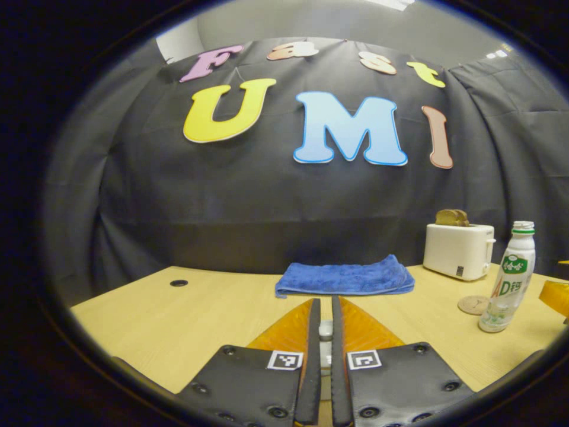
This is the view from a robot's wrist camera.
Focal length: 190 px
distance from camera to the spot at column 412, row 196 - 53.0 cm
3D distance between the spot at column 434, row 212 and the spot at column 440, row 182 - 13.9 cm
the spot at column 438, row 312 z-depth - 22.7 cm
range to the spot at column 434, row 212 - 52.1 cm
